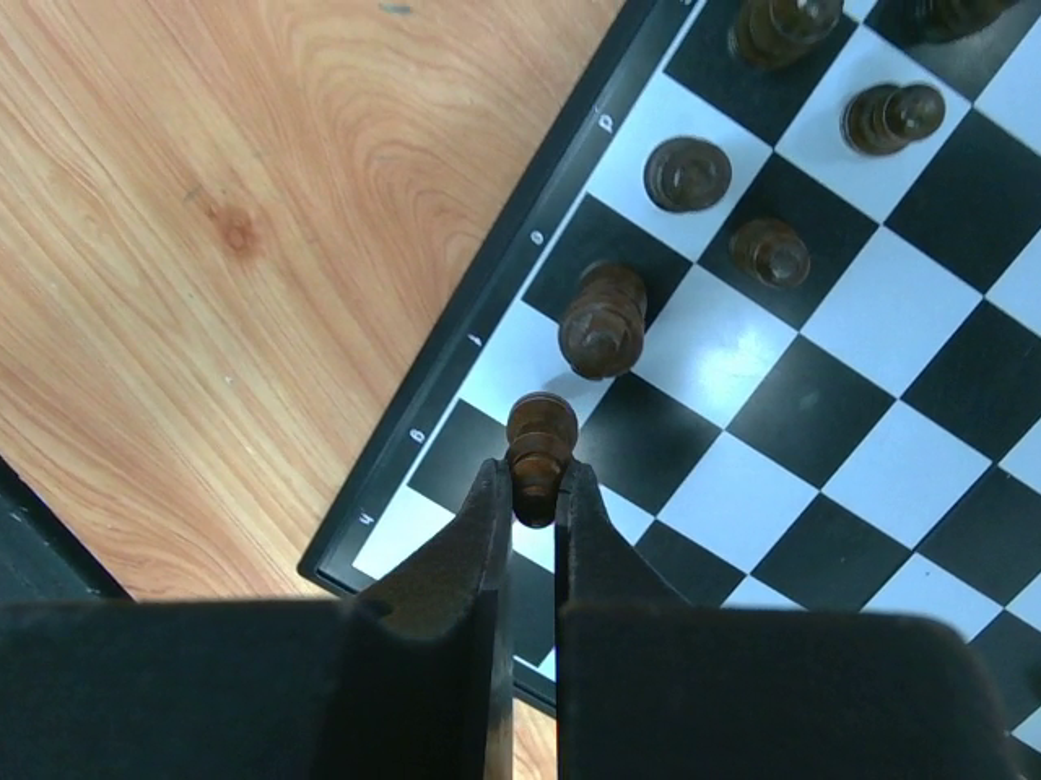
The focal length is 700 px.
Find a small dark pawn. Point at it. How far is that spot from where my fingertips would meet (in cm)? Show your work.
Where the fingertips would meet: at (544, 477), depth ≈ 14.9 cm
Small dark pawn: at (768, 247), depth ≈ 14.5 cm
Forward = object depth - fingertip depth = 14.5 - 14.9 = -0.4 cm
Right of the fingertips ≈ 4.7 cm
Down from the fingertips ≈ -4.8 cm
Straight-line distance = sqrt(forward^2 + right^2 + down^2) = sqrt((-0.4)^2 + 4.7^2 + (-4.8)^2) = 6.7 cm
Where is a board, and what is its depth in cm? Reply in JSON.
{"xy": [945, 434], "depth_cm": 18.0}
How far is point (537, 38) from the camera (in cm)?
17.5
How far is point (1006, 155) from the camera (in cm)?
15.9
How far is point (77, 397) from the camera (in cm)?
21.5
